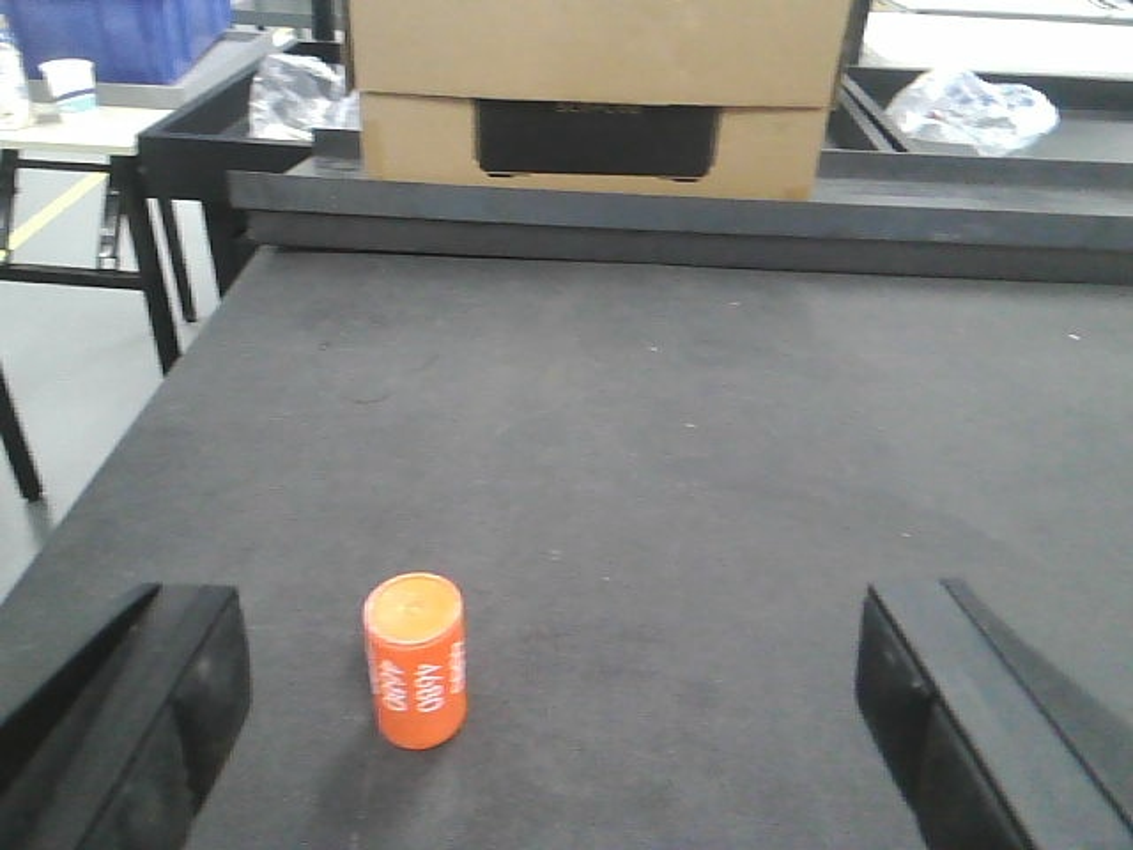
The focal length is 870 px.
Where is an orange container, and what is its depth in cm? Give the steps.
Location: (415, 611)
Edges: (411, 574), (418, 748)
Size in the image = √((418 − 411)² + (748 − 574)²) = 174 px
Physical size ≈ 8.6 cm
Depth = focal length × physical size ÷ size in the image = 870 × 8.6 ÷ 174 = 43.0 cm
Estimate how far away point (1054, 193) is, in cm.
107.8
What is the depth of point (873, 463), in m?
0.653
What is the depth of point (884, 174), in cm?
108.5
